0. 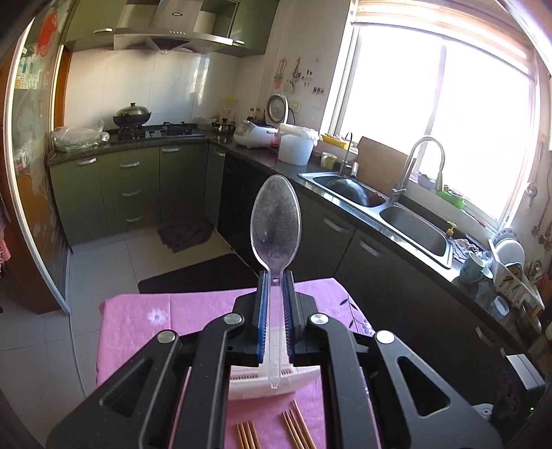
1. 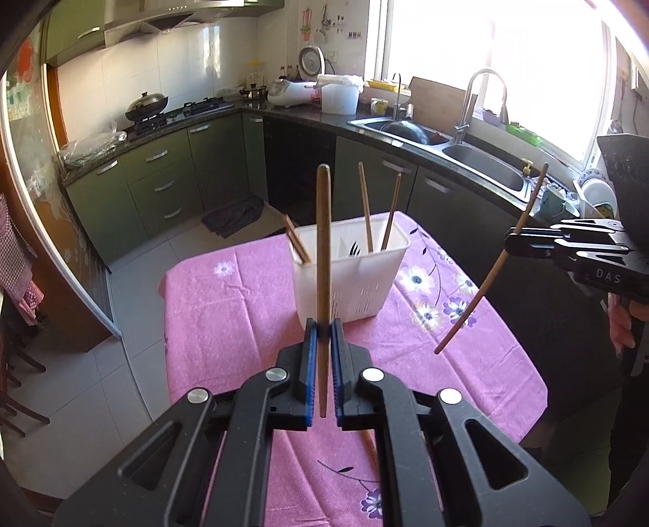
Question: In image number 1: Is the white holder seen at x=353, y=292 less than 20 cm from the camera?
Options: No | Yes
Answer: No

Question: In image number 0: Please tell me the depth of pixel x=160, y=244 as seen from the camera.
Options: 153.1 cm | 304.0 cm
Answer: 153.1 cm

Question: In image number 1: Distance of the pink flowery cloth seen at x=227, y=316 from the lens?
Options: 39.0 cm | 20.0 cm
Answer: 39.0 cm

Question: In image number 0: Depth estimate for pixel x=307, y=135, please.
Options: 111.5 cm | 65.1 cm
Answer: 111.5 cm

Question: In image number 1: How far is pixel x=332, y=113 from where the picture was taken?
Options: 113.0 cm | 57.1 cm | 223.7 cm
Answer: 113.0 cm

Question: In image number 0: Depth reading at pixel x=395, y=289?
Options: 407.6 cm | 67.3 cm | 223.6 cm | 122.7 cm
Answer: 67.3 cm

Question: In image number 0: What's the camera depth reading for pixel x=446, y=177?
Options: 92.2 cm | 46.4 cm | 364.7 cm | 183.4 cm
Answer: 92.2 cm

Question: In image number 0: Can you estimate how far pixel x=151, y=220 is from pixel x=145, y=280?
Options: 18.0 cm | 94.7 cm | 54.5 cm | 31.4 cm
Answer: 54.5 cm

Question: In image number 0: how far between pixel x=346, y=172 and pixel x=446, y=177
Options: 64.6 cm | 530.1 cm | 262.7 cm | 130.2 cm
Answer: 64.6 cm

